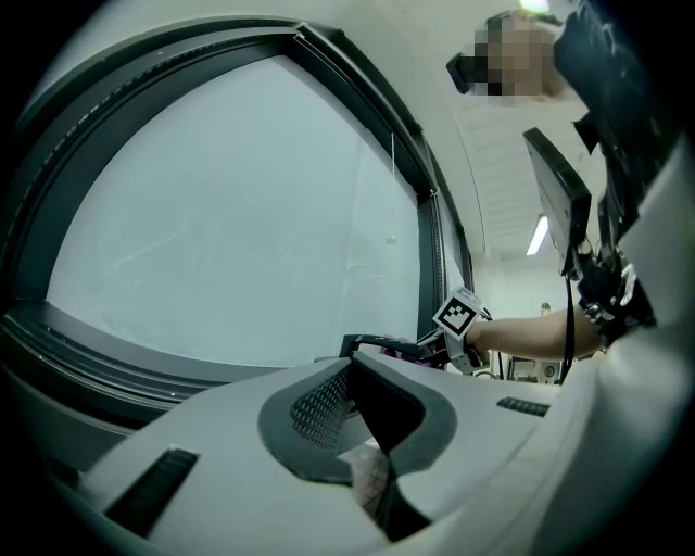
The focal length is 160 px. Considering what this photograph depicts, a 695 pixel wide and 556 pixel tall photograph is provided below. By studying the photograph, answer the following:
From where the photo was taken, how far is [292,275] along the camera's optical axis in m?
0.236

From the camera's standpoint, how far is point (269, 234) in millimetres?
215

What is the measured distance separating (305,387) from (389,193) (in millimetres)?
579

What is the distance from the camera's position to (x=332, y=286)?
29.1cm

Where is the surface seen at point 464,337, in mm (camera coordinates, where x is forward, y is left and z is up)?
(258, -213, -111)

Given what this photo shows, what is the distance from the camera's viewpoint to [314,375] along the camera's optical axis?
81mm

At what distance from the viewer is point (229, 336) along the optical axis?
6.37 inches

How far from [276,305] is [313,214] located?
168 mm

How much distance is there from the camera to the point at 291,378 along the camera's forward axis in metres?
0.076

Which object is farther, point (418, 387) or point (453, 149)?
point (453, 149)

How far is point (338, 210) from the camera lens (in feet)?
1.061

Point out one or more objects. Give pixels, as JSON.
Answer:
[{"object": "cloth", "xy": [399, 354]}]

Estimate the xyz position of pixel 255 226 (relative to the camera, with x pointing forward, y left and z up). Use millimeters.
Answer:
(201, 127, 70)

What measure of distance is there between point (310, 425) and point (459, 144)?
2.122m

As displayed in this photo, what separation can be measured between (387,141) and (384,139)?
0.041 ft

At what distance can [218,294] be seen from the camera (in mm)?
160

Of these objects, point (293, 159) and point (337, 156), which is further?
point (337, 156)
